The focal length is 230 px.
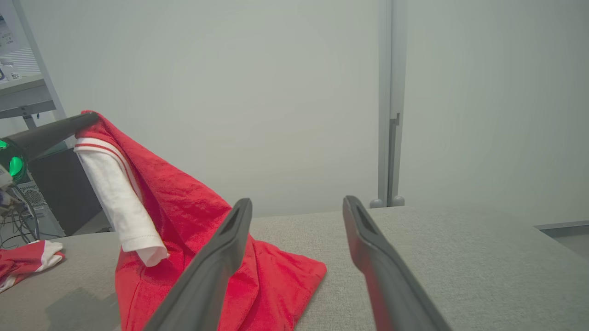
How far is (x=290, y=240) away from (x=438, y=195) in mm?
579

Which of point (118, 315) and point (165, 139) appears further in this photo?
point (165, 139)

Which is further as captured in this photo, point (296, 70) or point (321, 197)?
point (321, 197)

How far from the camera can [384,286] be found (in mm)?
65

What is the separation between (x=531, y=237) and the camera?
0.30 m

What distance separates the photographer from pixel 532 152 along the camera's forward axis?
628mm

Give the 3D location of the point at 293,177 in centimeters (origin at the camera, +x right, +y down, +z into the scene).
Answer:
(-0.1, -2.2, 71.9)

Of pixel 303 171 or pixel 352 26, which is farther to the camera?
pixel 303 171

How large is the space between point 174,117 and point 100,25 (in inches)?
11.57

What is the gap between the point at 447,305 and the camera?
226 mm

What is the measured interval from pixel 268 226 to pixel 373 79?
1.563ft

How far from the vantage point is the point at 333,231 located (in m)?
0.38

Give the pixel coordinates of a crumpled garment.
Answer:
(28, 259)

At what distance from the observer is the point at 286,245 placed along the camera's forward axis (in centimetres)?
34.8

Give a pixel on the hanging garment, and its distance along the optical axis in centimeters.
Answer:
[184,207], 27.4 centimeters

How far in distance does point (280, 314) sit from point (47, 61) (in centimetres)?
94.9

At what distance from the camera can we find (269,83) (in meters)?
0.62

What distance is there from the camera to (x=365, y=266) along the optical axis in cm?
7.9

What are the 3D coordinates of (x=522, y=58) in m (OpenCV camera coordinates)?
(0.579, -0.321, 0.544)
